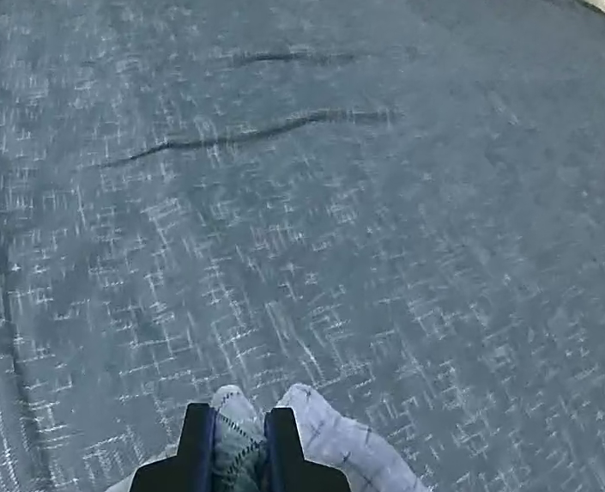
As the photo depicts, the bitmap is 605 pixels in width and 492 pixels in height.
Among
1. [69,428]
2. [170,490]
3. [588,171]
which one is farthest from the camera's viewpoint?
[588,171]

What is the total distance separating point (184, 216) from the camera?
0.900 feet

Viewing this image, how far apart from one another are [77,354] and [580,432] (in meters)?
0.26

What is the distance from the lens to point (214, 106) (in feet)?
1.12

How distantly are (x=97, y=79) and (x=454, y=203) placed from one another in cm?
25.8

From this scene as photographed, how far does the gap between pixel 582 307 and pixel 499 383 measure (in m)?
0.10

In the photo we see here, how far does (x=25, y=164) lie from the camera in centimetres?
27.1

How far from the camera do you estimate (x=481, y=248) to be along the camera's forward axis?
31.9 centimetres

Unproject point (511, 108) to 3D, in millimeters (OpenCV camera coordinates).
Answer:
(195, -128, 452)

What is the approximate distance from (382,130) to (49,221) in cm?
23.6

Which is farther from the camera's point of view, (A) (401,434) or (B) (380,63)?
(B) (380,63)

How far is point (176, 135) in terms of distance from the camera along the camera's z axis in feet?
1.03

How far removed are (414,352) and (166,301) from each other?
0.408 feet

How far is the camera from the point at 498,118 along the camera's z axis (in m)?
0.43

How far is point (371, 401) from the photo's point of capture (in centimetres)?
23.2

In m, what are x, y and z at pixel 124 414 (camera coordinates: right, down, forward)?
(-0.072, 0.068, 0.197)

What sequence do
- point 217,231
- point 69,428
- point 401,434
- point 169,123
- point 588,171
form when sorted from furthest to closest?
point 588,171 > point 169,123 > point 217,231 > point 401,434 > point 69,428

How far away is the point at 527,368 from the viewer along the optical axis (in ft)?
0.88

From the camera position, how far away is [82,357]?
0.21 metres

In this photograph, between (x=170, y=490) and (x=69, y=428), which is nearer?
(x=170, y=490)

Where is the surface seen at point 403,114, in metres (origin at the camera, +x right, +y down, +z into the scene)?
(0.080, -0.102, 0.397)

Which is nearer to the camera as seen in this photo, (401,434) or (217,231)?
(401,434)

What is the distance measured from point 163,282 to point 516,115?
1.176 ft
